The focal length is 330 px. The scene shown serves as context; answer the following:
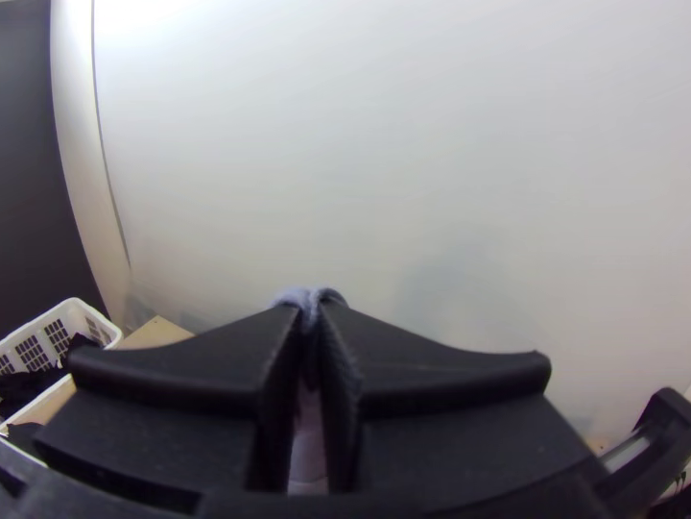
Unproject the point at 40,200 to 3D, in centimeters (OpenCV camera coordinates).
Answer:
(-143.9, -23.0, 104.7)

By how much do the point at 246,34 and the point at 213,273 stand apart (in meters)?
0.61

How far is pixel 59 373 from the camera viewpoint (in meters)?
0.79

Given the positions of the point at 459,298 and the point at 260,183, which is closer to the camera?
the point at 459,298

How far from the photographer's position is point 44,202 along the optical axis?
1068 millimetres

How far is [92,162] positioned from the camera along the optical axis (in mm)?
923

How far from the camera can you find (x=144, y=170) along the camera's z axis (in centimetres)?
79.7

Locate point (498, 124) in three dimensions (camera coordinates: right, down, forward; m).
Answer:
(0.238, -0.195, 0.432)

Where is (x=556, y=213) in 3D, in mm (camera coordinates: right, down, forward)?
(345, -62, 455)

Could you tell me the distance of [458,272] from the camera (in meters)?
0.57

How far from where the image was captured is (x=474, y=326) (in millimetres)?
606

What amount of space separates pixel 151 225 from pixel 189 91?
0.46 meters

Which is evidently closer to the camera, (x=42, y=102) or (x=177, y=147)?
(x=177, y=147)

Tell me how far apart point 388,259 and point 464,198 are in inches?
7.22

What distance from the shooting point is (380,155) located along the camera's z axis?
53.0 centimetres

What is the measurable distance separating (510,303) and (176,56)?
0.89 m

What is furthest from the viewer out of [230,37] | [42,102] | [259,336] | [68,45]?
[42,102]

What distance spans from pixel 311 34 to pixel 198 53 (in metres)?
0.29

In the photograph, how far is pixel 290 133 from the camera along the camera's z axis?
57.4 cm

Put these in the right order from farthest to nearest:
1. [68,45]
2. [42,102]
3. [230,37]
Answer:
[42,102]
[68,45]
[230,37]

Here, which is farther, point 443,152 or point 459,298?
point 459,298

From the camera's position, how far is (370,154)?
535 mm

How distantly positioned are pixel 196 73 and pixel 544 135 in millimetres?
699
